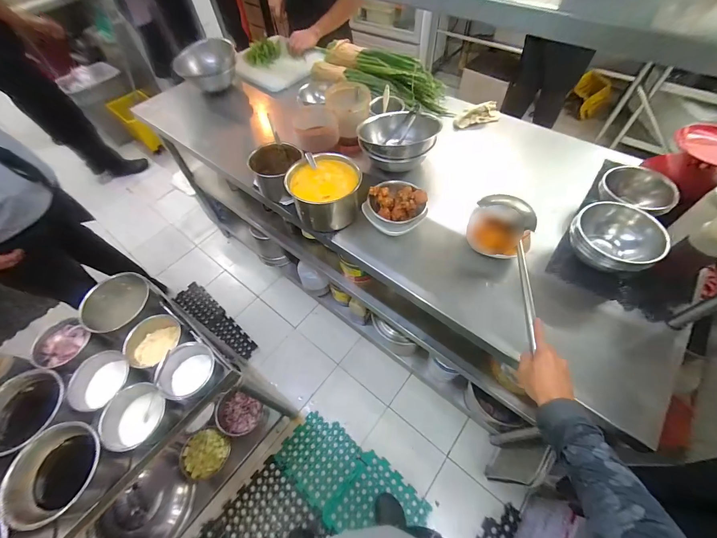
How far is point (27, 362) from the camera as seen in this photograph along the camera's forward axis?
651 mm

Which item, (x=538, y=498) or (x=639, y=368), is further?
(x=538, y=498)

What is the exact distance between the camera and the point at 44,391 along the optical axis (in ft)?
2.214

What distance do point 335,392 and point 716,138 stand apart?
4.798 feet

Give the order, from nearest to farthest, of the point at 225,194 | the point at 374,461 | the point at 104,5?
the point at 374,461, the point at 225,194, the point at 104,5

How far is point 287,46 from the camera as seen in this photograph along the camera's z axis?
4.514 feet

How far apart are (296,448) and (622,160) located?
1558 mm

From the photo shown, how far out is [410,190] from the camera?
81.0 cm

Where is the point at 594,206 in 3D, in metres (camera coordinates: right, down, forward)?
(0.538, -0.142, 0.690)

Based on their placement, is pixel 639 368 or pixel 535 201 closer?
pixel 639 368

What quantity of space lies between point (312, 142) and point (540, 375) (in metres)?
0.814

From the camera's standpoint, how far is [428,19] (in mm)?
2199

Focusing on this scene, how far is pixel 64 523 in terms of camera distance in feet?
1.840

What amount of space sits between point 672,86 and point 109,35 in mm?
3415

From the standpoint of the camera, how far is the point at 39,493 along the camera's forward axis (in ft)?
1.857

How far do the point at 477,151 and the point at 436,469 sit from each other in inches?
48.39

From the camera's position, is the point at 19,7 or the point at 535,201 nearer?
the point at 535,201

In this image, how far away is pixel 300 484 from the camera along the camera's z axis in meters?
1.205

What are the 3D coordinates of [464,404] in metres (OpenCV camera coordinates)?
(0.421, 0.537, 1.203)

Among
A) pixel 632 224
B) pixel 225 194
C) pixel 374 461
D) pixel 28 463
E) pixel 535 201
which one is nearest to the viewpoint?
pixel 28 463

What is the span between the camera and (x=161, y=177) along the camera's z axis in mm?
2060

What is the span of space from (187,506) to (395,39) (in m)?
3.043

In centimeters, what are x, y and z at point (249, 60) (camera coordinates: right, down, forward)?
(-46.2, -88.2, 128.2)
